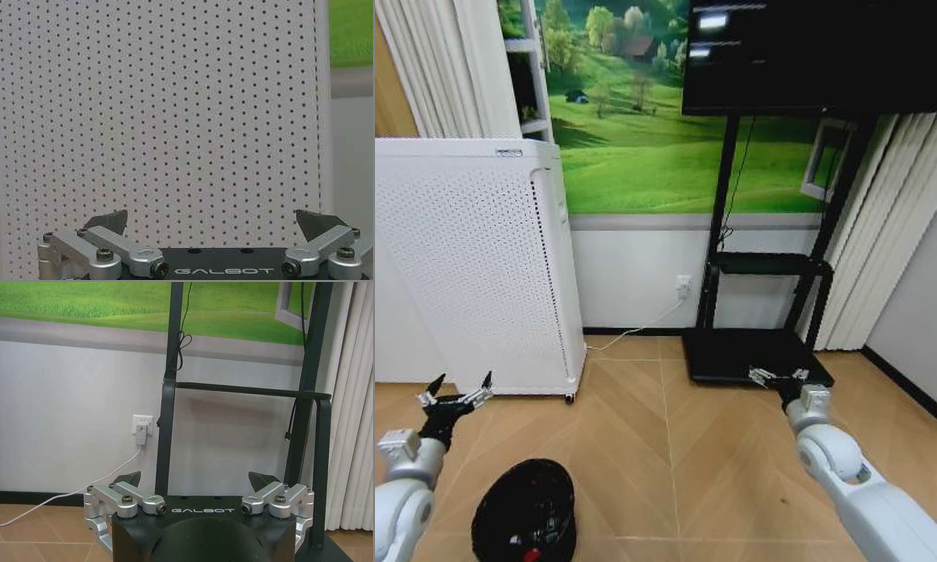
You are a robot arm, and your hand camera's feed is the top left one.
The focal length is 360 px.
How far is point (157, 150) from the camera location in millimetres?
546

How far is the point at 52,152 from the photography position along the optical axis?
0.577 metres

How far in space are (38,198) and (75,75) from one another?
0.681ft

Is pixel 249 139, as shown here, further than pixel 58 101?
No

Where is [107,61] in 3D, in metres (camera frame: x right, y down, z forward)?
(-0.122, -0.121, 0.555)

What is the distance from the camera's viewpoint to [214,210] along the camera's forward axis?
21.02 inches

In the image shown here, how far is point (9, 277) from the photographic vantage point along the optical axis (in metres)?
0.599

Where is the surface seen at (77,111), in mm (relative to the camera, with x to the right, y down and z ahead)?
(-172, -45, 567)

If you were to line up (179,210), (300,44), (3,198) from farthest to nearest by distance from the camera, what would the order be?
(3,198)
(179,210)
(300,44)

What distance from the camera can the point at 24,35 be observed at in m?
0.579

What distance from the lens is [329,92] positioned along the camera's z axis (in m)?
0.515

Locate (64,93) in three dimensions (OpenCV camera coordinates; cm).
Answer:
(-19.3, -7.3, 57.0)

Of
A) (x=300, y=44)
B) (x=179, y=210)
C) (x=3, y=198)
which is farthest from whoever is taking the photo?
(x=3, y=198)

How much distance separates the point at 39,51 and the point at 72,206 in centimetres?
25.2

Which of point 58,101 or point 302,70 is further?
point 58,101

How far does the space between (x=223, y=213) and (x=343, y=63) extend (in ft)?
2.234

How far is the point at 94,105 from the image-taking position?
22.11 inches

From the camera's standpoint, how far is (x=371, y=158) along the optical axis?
98.8 centimetres

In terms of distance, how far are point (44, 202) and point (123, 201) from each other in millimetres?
134

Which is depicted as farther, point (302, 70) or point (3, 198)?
point (3, 198)

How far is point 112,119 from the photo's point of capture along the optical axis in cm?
55.8

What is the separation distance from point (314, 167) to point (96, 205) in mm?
335

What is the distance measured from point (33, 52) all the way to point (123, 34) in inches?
6.01
